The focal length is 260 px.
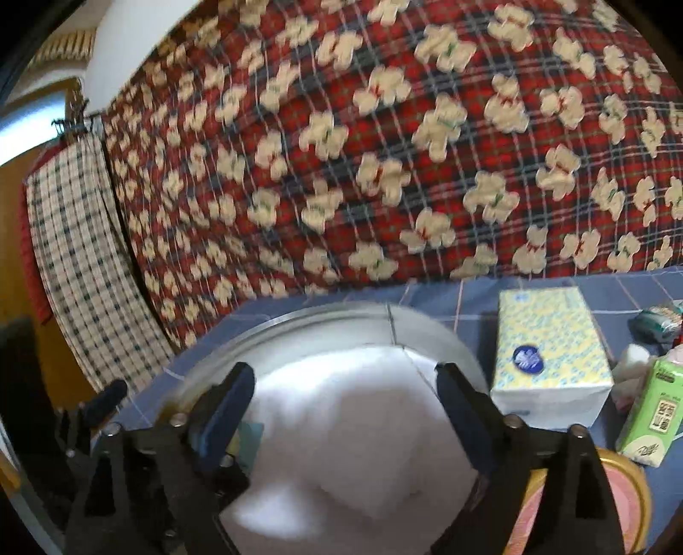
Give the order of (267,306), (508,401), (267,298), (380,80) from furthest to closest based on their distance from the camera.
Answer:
(267,298) > (267,306) > (380,80) > (508,401)

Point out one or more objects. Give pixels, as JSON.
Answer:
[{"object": "green tissue pack", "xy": [653, 410]}, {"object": "gold-rimmed round tin", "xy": [618, 503]}]

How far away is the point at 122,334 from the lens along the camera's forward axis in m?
0.670

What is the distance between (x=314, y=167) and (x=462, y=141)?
20.6 centimetres

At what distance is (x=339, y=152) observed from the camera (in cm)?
31.9

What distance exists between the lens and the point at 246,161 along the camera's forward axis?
0.380 m

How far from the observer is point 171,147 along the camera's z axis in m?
0.426

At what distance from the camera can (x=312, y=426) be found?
211 mm

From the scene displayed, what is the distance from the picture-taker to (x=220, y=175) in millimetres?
414

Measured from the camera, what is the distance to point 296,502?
0.142 m

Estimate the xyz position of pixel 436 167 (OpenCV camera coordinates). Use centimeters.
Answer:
(11.6, -16.0, 29.0)

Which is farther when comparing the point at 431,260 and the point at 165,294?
the point at 165,294

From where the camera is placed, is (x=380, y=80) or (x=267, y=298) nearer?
(x=380, y=80)

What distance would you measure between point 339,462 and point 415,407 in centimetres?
7.6

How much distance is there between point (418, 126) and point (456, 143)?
0.051 meters

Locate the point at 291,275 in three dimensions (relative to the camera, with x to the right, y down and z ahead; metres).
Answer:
(-0.102, -0.036, 0.503)

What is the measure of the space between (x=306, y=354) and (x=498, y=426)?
10.33 inches

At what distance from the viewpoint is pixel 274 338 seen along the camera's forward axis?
292mm
